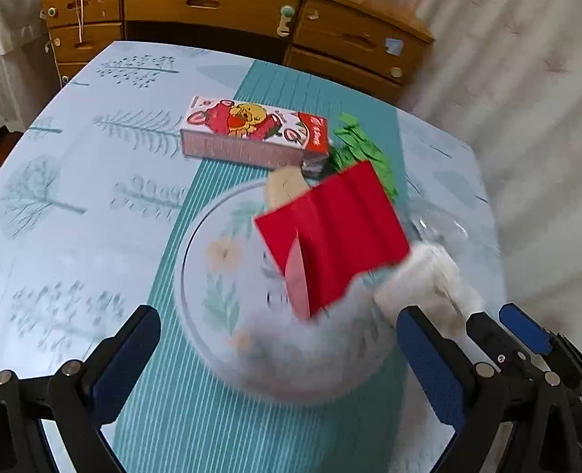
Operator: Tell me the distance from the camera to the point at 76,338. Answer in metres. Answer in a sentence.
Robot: In camera coordinates, the point at 76,338 has a depth of 0.160 meters.
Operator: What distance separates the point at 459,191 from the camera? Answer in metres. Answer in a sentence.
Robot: From where the picture was taken, the point at 459,191 is about 0.355 meters away.
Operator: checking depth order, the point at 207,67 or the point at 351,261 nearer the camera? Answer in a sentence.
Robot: Measured from the camera, the closer of the point at 207,67 and the point at 351,261 is the point at 351,261.
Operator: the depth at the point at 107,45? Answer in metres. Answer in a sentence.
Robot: Along the camera's viewing axis, the point at 107,45 is 0.575 meters out.
